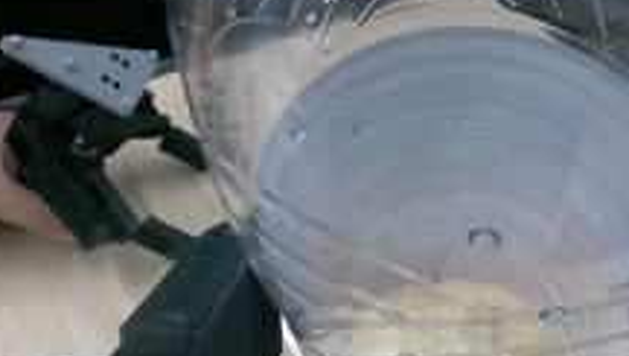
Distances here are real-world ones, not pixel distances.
the point at x=88, y=275 / the point at x=65, y=106 distance ... 12 cm
distance from camera to the point at x=74, y=264 ... 46 cm
front-most of the point at x=132, y=345, the point at x=59, y=255 ... the point at x=132, y=345
camera depth of the point at x=88, y=275 ... 45 cm
the point at x=132, y=345–the point at x=74, y=264 distance ... 42 cm
real distance the point at x=24, y=106 to the point at x=7, y=322 ... 14 cm
depth of the point at x=7, y=322 ... 43 cm
